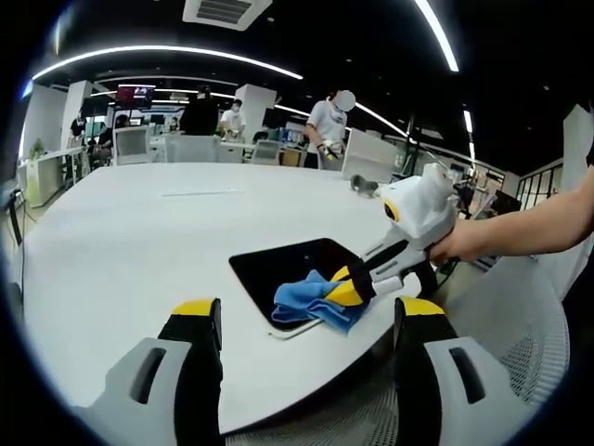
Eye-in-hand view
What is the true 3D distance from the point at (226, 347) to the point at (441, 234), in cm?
25.2
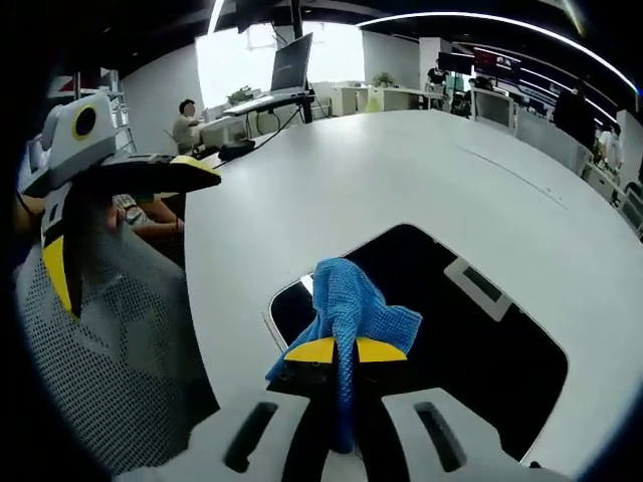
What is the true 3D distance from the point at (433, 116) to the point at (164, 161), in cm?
93.8
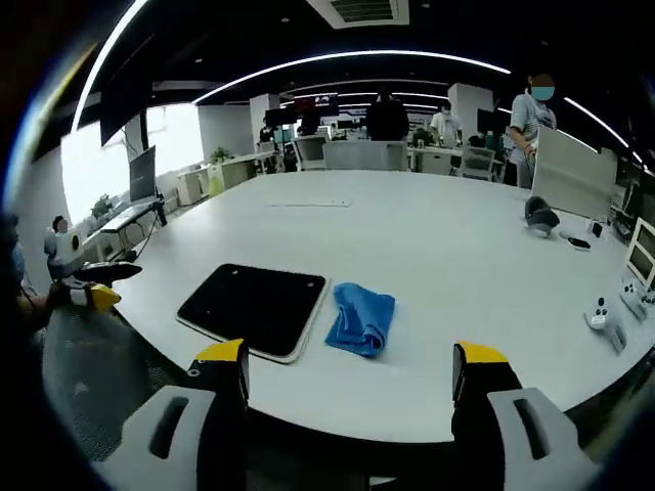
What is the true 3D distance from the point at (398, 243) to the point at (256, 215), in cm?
45.0
